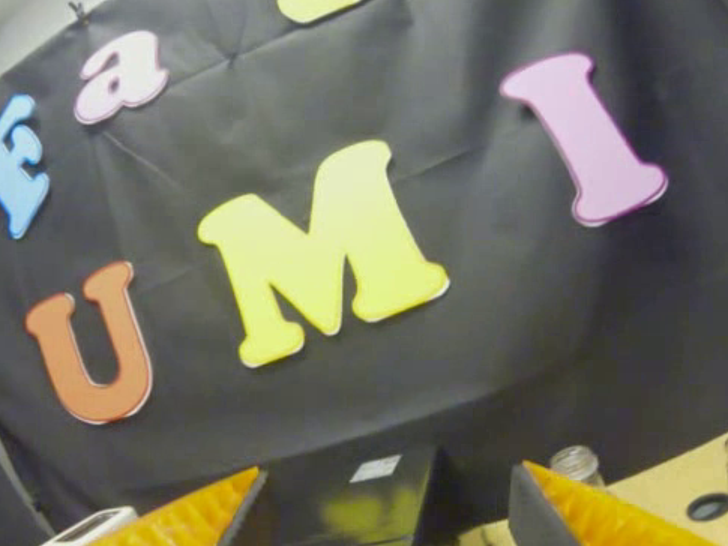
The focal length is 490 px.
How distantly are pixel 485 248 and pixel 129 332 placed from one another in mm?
614

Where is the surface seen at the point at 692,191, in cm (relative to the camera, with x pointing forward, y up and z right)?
(57.9, 14.0, 47.8)

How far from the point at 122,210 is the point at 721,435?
3.573 ft

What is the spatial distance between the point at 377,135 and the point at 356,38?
0.21 m

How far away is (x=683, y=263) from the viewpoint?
57.9cm

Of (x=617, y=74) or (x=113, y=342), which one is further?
(x=113, y=342)

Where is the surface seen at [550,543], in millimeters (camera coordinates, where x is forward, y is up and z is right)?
(96, -76, 46)

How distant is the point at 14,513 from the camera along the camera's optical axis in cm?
72.8

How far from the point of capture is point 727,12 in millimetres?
553

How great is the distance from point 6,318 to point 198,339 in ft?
1.61

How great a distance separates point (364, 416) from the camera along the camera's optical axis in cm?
68.0

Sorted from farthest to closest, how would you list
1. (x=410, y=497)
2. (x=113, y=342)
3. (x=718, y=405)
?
(x=113, y=342)
(x=718, y=405)
(x=410, y=497)

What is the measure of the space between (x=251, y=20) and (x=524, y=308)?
0.74 metres

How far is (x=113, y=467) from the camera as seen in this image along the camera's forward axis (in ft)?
2.47

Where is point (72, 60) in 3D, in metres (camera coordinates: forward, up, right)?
(0.843, 0.547, -0.661)

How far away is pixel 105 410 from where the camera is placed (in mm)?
765

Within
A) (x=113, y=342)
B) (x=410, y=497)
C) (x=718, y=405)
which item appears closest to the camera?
(x=410, y=497)

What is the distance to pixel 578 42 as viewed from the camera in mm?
625

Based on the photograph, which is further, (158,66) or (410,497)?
(158,66)

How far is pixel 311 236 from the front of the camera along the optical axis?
0.72 meters

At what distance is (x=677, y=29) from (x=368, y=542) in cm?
91.6

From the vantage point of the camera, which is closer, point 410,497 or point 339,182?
point 410,497

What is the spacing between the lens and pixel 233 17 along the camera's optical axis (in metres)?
0.77
